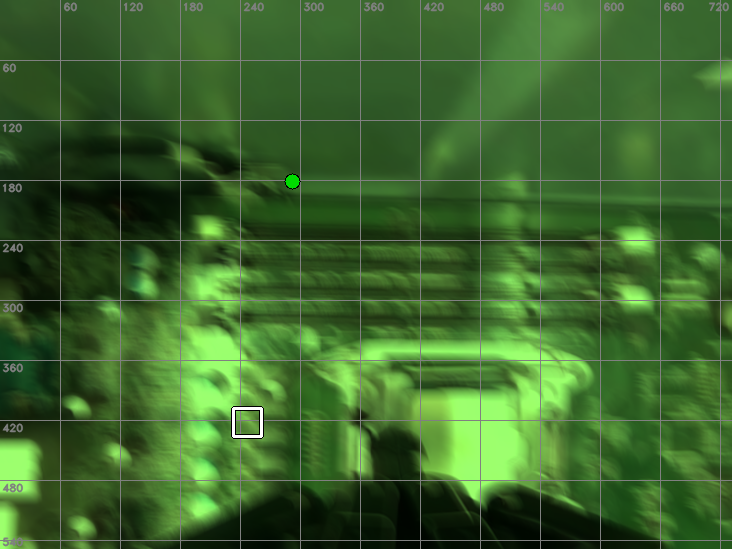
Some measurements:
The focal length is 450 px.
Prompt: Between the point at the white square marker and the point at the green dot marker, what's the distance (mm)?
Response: approximately 92 mm

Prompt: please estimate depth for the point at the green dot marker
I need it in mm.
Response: approximately 166 mm

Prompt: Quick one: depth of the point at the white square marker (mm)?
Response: approximately 171 mm

